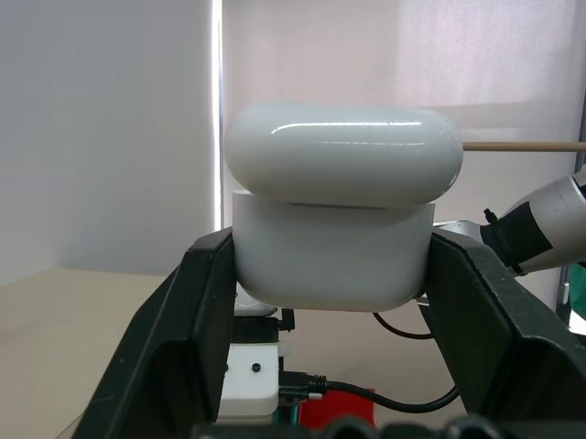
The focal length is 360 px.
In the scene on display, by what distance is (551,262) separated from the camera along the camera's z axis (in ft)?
0.916

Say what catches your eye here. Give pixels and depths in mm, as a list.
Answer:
- case (331, 248): 86 mm

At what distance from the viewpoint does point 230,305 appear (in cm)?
9.0

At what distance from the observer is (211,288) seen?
71 millimetres

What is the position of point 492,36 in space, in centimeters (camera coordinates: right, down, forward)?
(46.8, -43.7, 83.9)

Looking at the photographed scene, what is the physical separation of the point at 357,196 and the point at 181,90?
0.918 meters

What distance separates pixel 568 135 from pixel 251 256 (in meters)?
1.016

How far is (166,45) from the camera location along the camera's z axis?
873 mm

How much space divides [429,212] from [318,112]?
3.6 centimetres

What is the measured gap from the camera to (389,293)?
88 millimetres

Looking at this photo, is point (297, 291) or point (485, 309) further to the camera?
point (297, 291)

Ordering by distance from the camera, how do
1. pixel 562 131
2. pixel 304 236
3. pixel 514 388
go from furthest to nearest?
pixel 562 131, pixel 304 236, pixel 514 388

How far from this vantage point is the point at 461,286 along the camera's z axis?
7.4 centimetres

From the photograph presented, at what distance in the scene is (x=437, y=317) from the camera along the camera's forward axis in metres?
0.087

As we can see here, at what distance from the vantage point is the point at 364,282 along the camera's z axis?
88 millimetres

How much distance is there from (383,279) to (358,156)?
0.033 m

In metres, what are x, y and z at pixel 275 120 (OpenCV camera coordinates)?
(-0.004, -0.020, 0.073)
